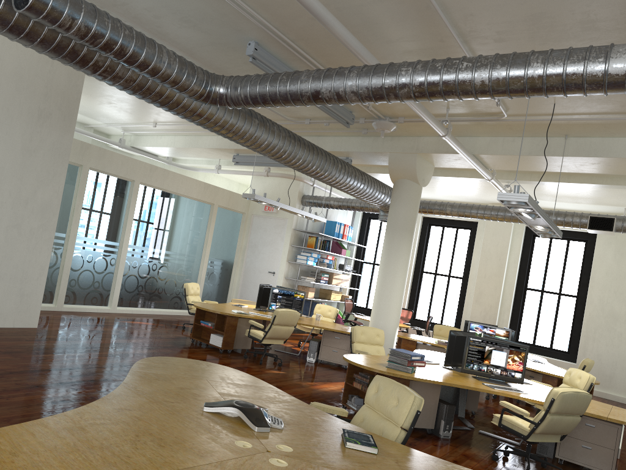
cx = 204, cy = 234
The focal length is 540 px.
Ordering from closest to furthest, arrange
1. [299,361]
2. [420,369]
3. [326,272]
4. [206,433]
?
1. [206,433]
2. [420,369]
3. [299,361]
4. [326,272]

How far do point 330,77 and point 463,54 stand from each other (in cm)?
204

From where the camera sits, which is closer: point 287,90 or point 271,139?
point 287,90

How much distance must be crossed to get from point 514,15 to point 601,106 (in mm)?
2758

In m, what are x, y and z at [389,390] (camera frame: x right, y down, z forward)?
(1.44, 1.21, 4.22)

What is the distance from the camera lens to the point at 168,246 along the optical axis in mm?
13483

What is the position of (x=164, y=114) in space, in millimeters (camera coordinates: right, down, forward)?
(-858, -2554, 11469)

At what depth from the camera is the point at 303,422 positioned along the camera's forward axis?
3664mm

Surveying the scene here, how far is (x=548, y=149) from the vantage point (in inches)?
329

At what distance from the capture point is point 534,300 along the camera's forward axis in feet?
67.0

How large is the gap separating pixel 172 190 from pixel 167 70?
7.85 meters

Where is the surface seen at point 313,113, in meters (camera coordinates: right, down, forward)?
(1.89, -2.11, 9.43)

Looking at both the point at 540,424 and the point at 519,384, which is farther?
the point at 519,384

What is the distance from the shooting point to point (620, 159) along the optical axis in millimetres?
7848

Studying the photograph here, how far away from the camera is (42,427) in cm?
273

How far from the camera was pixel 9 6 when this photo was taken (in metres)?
4.60

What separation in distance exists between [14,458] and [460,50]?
597 centimetres

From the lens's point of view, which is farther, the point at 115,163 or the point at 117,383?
the point at 115,163

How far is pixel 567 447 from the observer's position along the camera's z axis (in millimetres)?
6480

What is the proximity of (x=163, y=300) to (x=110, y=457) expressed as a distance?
11095 millimetres

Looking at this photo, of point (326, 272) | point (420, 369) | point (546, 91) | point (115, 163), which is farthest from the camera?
point (326, 272)

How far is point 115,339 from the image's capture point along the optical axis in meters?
9.18

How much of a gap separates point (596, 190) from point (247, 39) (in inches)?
352
